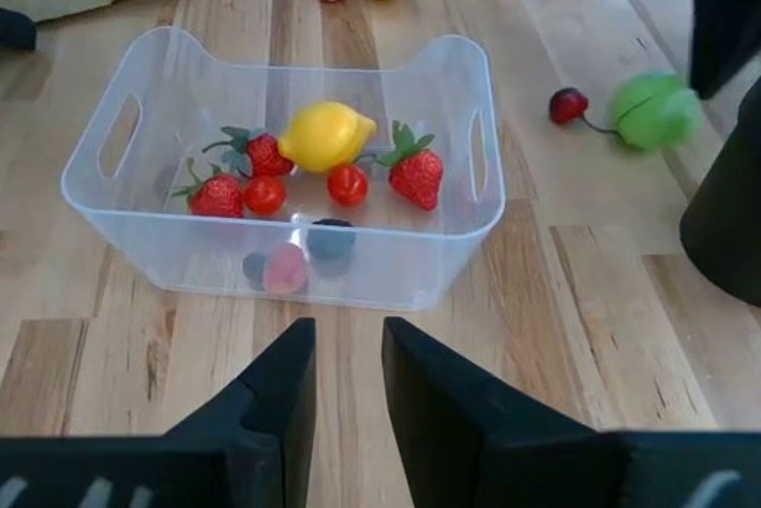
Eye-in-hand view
Operator: To pick up the yellow lemon near (322, 142), how wide is it across in metres?
Robot: about 0.044 metres
Operator: Could you figure out which of the red cherry near (570, 101) and the yellow lemon near (322, 142) is farther away?
Robot: the red cherry
